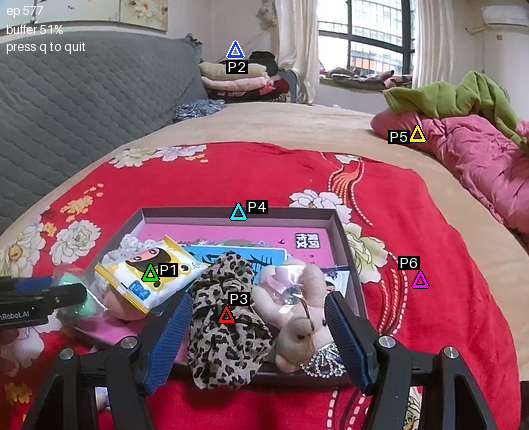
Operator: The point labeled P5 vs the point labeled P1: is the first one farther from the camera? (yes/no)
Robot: Yes
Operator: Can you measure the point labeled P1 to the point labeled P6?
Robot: 308 mm
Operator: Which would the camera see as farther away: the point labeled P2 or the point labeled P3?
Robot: The point labeled P2 is more distant.
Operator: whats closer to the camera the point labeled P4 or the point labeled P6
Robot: The point labeled P6 is closest.
